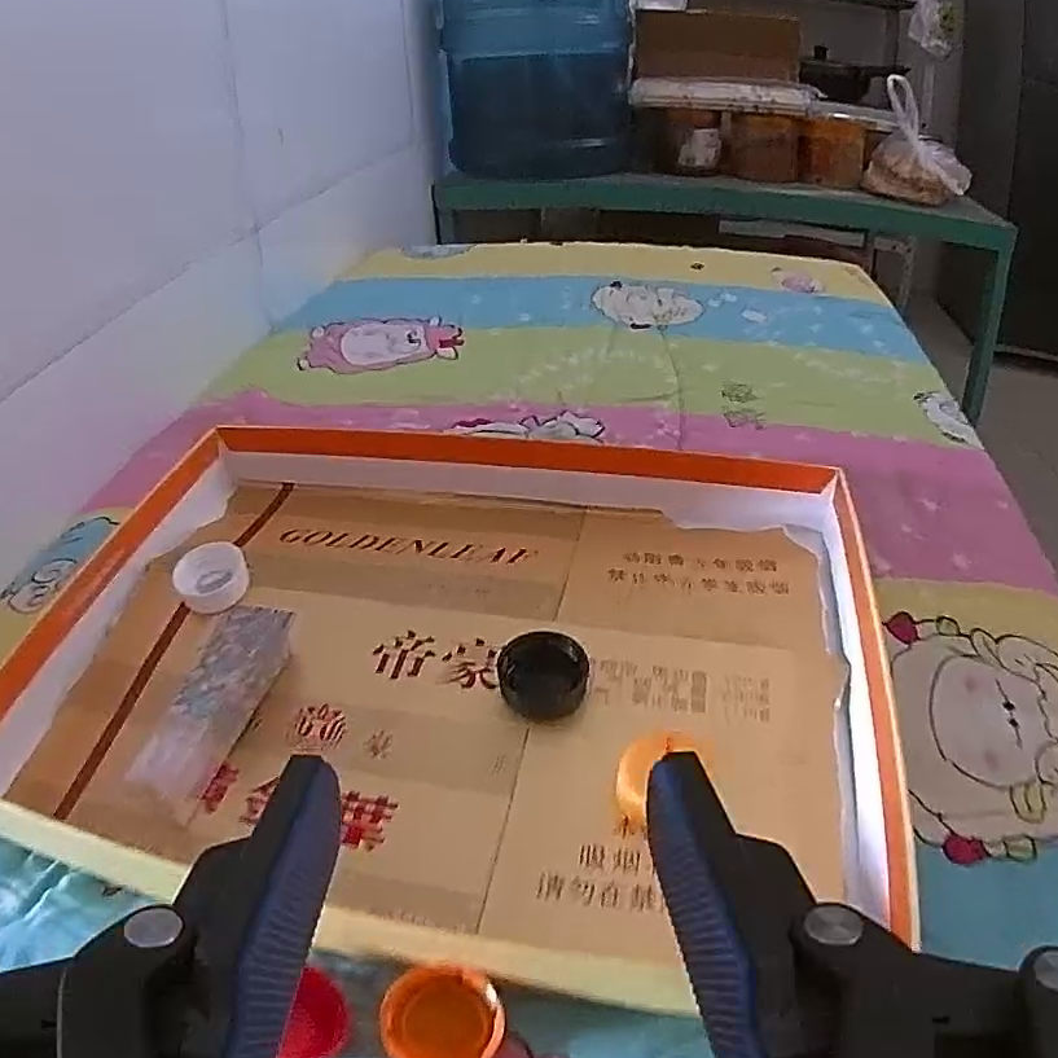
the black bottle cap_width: 3.0 centimetres
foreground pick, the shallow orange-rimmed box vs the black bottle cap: the black bottle cap
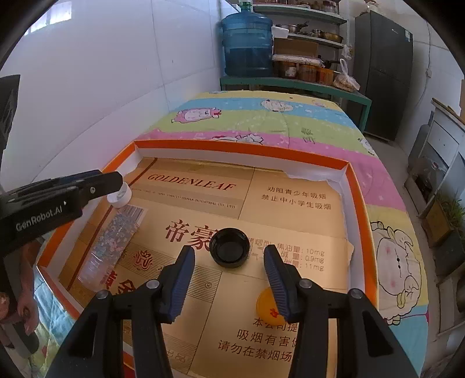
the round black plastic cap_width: 3.0 centimetres
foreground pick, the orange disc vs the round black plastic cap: the orange disc
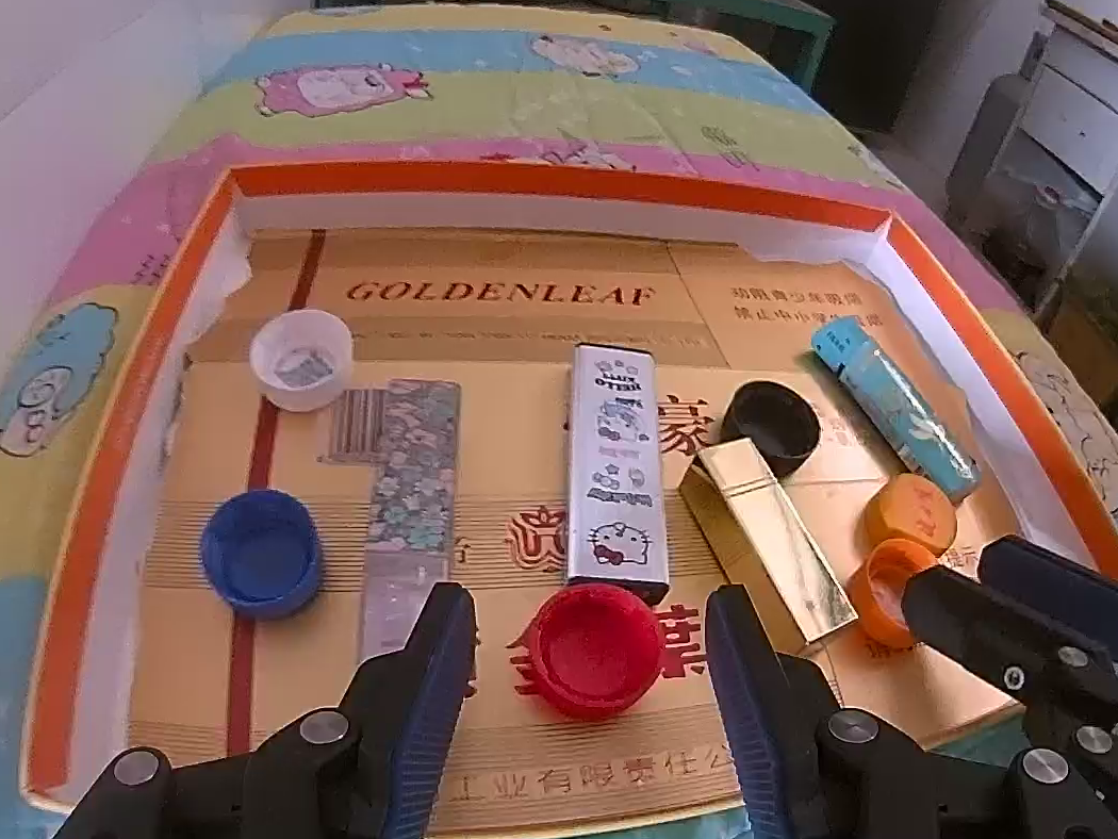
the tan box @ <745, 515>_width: 2.4 centimetres
